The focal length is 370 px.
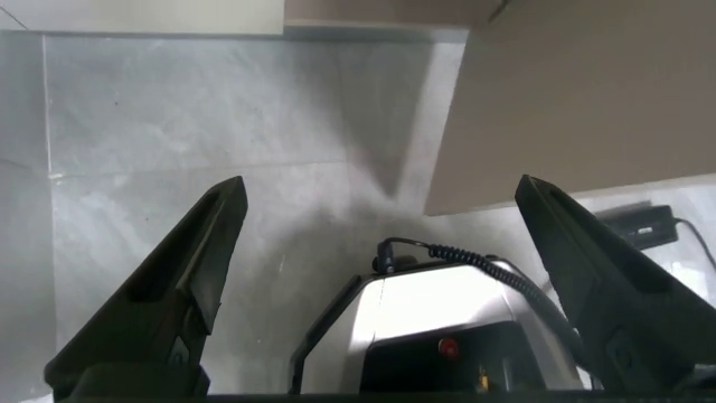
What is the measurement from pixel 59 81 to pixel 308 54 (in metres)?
0.48

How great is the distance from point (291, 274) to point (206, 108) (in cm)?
38.0

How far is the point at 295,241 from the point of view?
750mm

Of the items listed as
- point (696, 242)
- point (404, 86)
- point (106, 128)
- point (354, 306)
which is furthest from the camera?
point (696, 242)

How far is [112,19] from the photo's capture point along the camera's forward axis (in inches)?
22.66

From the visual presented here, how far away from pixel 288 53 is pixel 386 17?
227 millimetres

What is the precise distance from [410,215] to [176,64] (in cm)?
57.6

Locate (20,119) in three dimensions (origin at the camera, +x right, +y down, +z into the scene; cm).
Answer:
(-56.3, -14.2, 60.8)

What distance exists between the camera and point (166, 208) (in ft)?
2.32

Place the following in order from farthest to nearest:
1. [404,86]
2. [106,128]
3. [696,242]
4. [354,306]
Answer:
[696,242], [404,86], [106,128], [354,306]

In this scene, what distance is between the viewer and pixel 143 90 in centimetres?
71.6

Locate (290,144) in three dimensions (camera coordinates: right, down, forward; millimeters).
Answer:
(-138, -125, 767)

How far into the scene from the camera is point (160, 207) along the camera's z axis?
2.310 ft

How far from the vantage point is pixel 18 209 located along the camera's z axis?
1.917 feet

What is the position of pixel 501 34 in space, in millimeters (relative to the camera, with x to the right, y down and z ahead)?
(263, -307, 654)

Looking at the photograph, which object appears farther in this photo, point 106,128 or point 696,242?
point 696,242

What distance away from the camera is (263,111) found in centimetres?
76.3

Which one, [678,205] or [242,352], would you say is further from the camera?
[678,205]

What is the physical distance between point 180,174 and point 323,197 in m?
0.29

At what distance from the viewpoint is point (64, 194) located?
67.1 cm

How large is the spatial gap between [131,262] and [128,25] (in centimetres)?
41.7

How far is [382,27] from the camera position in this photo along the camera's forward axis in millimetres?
705
